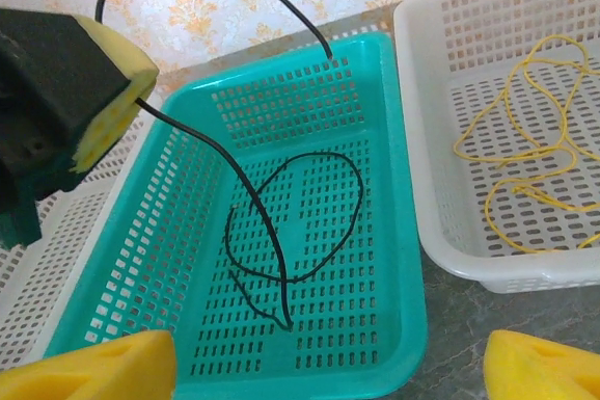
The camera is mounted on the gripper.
Would turning the camera left swing it away from or toward the teal basket at (155, 273)?
toward
Would the centre of the photo get closer to the white basket at (464, 31) if the white basket at (464, 31) were nudged slightly leftward?
yes
